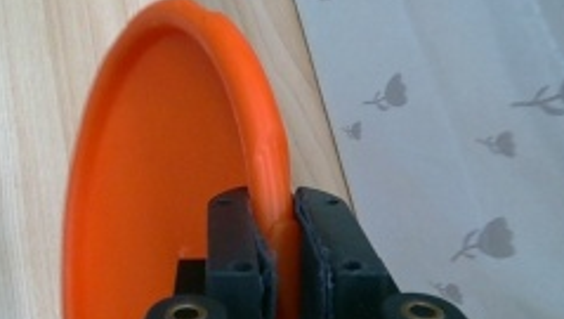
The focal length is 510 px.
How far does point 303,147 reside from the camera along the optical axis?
35.7 cm

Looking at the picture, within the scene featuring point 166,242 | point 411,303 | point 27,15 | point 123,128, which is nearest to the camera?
point 411,303

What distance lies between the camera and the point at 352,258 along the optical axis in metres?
0.08

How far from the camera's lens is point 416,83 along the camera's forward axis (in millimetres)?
277

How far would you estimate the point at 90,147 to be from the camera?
233 millimetres

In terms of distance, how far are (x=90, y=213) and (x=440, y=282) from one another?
0.18 metres

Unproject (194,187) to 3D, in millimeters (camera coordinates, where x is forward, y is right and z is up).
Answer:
(185, -32, -10)

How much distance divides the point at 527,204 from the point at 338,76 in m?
0.16

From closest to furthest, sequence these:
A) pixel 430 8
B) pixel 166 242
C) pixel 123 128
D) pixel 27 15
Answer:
1. pixel 166 242
2. pixel 123 128
3. pixel 430 8
4. pixel 27 15

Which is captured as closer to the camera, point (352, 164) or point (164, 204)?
point (164, 204)

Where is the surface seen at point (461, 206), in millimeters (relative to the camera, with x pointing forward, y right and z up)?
(257, 86, -23)

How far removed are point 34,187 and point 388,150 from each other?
208mm

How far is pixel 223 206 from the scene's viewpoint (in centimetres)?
10.3

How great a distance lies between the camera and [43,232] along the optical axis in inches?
11.06

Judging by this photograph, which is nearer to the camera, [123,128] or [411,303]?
[411,303]

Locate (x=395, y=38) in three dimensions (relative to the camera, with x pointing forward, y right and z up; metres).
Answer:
(0.288, 0.060, 0.064)

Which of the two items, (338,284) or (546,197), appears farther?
(546,197)

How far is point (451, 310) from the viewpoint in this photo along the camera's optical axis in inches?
2.86

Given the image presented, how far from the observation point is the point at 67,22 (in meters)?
0.33

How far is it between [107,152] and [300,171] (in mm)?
152

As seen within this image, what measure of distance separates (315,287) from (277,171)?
0.094 ft

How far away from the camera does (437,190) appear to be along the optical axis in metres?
0.27

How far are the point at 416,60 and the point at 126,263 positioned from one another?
0.18m
